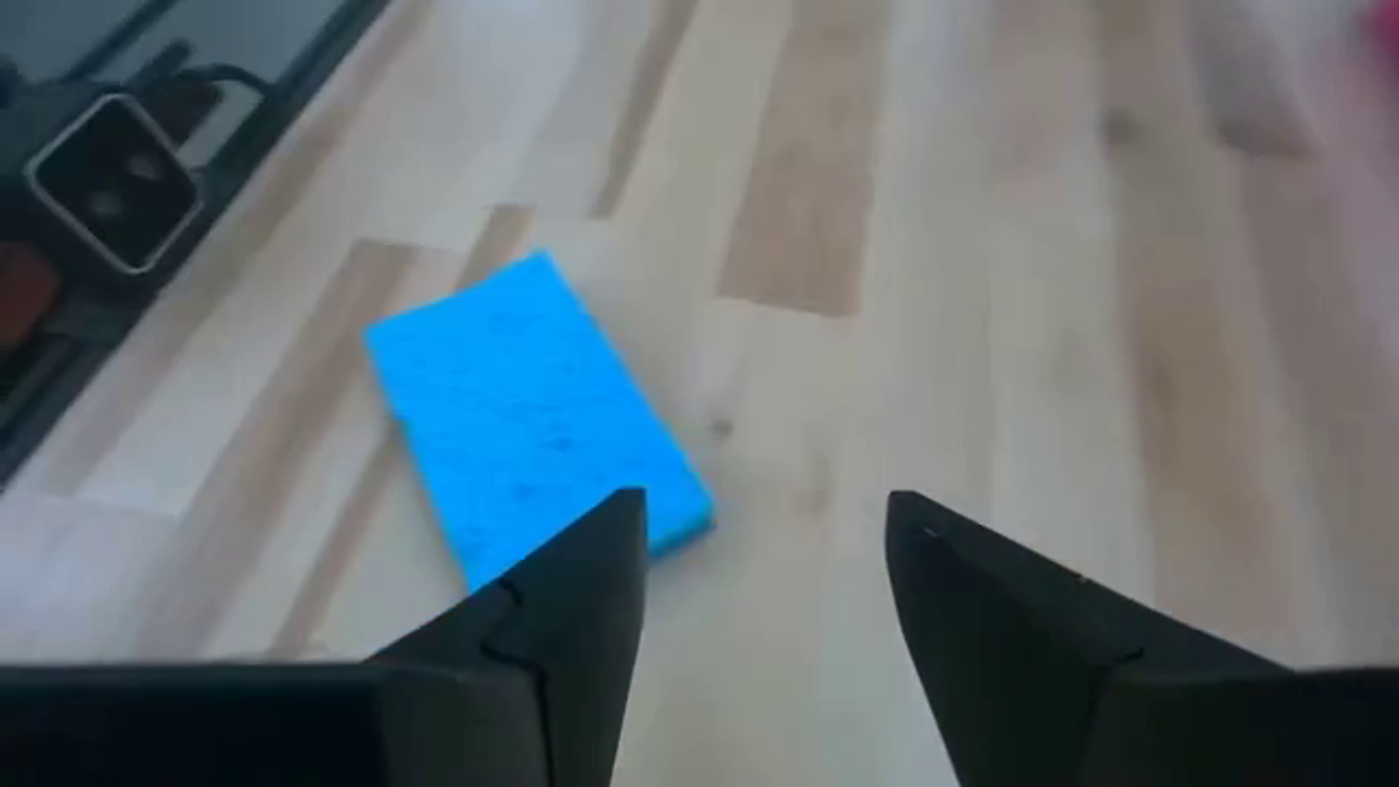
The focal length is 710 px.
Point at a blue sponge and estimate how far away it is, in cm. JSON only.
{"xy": [532, 425], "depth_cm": 20.8}
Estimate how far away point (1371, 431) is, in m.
0.215
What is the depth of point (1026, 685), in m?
0.069
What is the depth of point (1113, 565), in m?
0.196
